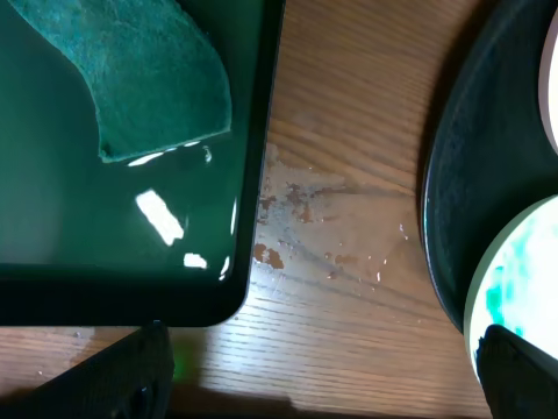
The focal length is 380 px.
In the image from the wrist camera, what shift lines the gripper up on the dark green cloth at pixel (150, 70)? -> 0.081 m to the left, 0.054 m up.
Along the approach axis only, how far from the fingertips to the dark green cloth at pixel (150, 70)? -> 0.114 m.
